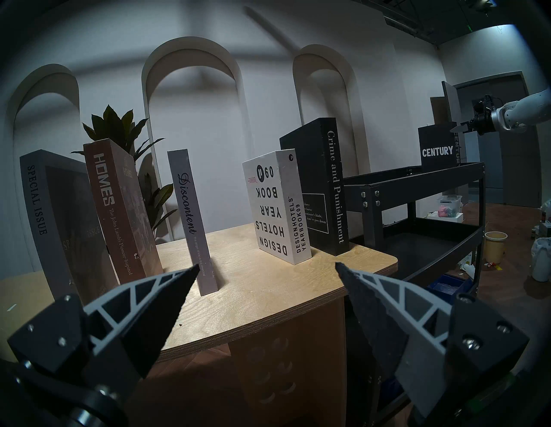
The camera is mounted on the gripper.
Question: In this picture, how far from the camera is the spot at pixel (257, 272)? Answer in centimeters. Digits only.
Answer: 39.8

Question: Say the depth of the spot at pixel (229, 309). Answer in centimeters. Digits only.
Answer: 29.3

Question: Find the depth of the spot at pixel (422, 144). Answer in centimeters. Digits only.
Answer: 78.4

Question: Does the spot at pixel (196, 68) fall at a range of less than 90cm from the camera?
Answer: Nope

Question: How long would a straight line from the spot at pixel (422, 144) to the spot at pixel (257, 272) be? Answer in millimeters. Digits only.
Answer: 858

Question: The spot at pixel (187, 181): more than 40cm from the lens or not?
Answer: Nope

